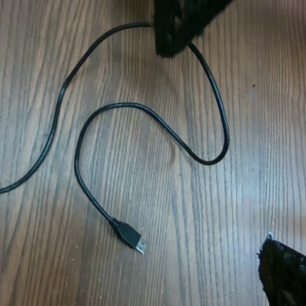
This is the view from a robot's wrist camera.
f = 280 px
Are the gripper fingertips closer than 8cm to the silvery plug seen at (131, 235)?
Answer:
No.
